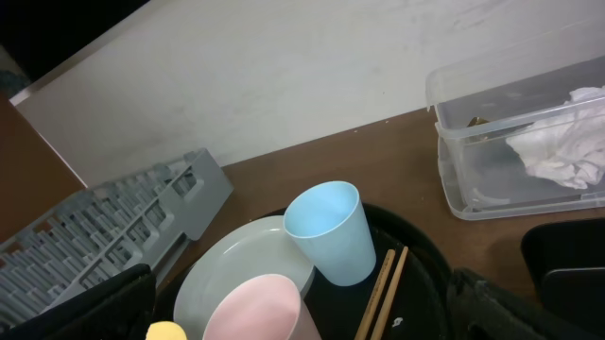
How deep is the light-blue cup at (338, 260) relative to the fingertips, in the gripper's pointing direction, in cm? Just the number.
Answer:
14.6
Is the plate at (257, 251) within a radius of 80 centimetres around the gripper fingertips? True or false?
Answer:
true
Work out how far left or right the light-blue cup is from the claw. In cm, please. Just the number. Count left as positive.
Answer:
-3.4
